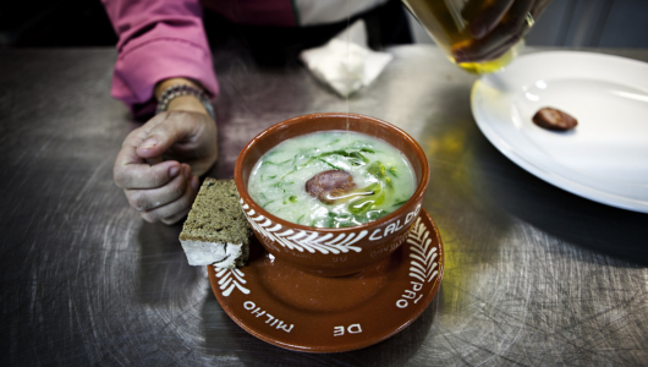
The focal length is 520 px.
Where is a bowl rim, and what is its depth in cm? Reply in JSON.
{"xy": [331, 230], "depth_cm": 31.6}
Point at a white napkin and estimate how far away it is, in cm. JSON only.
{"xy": [346, 61], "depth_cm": 62.9}
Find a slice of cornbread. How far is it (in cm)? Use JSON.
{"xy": [217, 228], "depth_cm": 37.9}
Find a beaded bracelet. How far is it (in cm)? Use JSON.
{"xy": [184, 92], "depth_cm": 57.1}
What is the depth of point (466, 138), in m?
0.559
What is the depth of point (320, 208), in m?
0.359
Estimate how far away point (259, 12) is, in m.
0.703
